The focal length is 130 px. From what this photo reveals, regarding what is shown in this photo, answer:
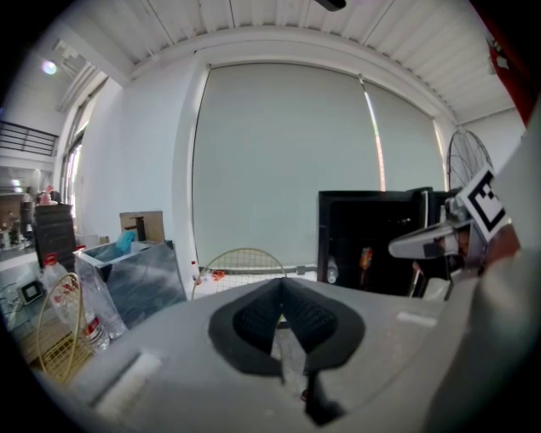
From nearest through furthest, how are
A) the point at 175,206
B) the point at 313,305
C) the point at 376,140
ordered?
the point at 313,305
the point at 175,206
the point at 376,140

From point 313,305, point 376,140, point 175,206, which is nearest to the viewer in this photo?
point 313,305

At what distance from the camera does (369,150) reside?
0.940m

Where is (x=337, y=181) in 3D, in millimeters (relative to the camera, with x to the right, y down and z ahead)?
(559, -294, 976)

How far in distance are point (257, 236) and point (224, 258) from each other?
361 millimetres

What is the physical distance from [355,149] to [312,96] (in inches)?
25.21

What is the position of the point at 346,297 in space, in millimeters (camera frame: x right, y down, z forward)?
(42, 46, 60)

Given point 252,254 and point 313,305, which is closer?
point 313,305

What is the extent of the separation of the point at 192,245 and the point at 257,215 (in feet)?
2.054

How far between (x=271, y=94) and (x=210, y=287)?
1728mm

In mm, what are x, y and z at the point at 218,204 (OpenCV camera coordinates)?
(-420, -99, 1003)

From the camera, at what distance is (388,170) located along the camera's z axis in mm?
953

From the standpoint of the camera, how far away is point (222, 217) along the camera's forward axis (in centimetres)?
101.5

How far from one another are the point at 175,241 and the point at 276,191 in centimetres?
83.5

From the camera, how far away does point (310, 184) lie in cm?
98.2

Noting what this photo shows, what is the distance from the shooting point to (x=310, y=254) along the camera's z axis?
1040mm

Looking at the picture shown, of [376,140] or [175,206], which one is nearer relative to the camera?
[175,206]

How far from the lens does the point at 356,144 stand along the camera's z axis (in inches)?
36.92

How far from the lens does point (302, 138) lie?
941mm

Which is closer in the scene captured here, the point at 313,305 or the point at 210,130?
the point at 313,305

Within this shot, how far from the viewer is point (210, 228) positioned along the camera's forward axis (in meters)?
1.024

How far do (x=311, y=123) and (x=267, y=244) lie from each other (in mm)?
1092

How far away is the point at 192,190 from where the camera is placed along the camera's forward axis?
99.2 centimetres
